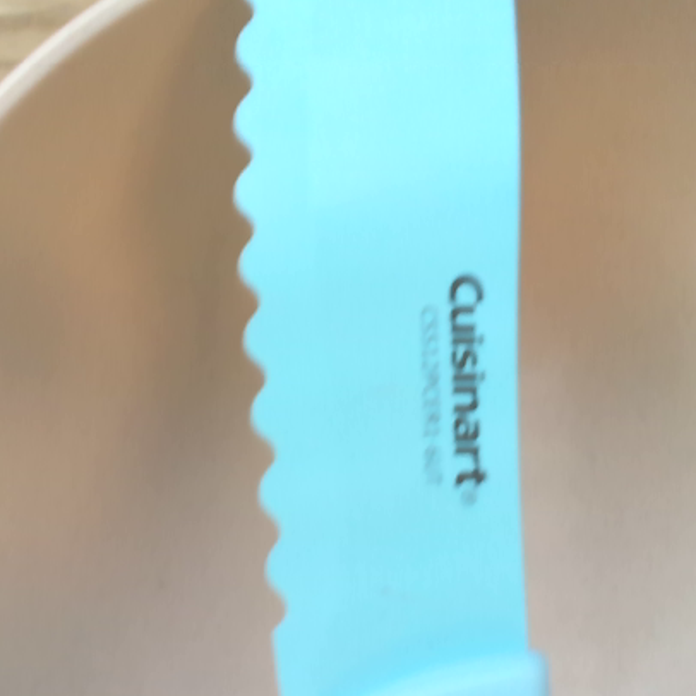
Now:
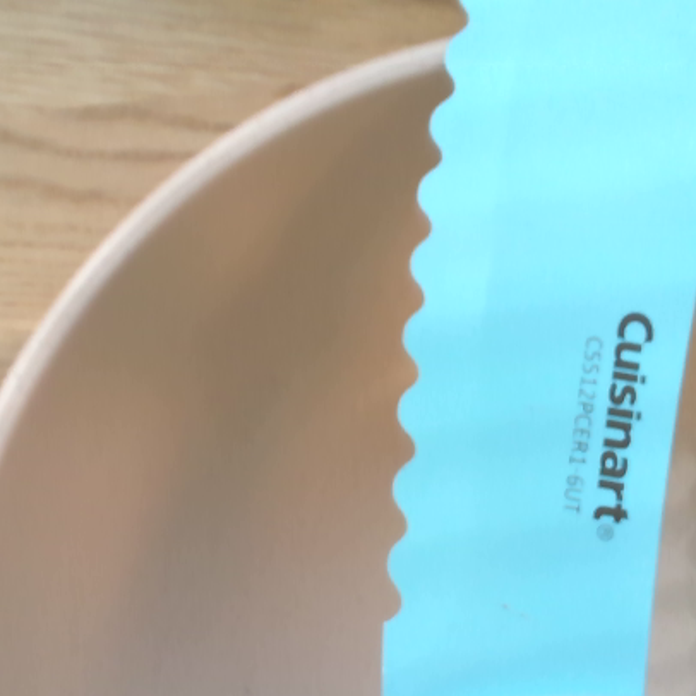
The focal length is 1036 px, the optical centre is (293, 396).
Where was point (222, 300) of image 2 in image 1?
[101, 187]
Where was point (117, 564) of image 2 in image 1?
[13, 455]
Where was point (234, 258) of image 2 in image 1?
[105, 140]
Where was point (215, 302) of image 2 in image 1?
[93, 188]
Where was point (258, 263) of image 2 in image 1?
[134, 147]
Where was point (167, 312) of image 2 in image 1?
[38, 196]
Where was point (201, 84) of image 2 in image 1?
out of view
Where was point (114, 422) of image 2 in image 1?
out of view
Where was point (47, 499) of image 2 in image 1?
out of view
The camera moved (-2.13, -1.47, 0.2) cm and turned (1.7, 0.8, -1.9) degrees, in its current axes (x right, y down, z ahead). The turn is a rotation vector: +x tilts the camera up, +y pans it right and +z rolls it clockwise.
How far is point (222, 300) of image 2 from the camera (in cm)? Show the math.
In image 1: (101, 187)
Lens distortion: small
With the camera's turn undone = (101, 187) rotated by (-1.7, -0.8, 1.9) degrees = (94, 212)
Parallax in x = 94 − 222 = -128 px
Pixels from centre = 94 − 293 = -199 px
Depth = (focal length × move right − pixels from centre × move ahead) ÷ parallax = (1036 × (-2.13) − (-199) × 0.2) ÷ (-128) = (-2206.68 − (-39.8)) ÷ (-128) = -2166.88 ÷ (-128) = 16.9 cm
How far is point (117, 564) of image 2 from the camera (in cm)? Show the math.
In image 1: (13, 455)
Lens distortion: small
With the camera's turn undone = (13, 455) rotated by (-1.7, -0.8, 1.9) degrees = (-5, 477)
Parallax in x = -5 − 117 = -122 px
Pixels from centre = -5 − 293 = -298 px
Depth = (focal length × move right − pixels from centre × move ahead) ÷ parallax = (1036 × (-2.13) − (-298) × 0.2) ÷ (-122) = (-2206.68 − (-59.6)) ÷ (-122) = -2147.08 ÷ (-122) = 17.6 cm
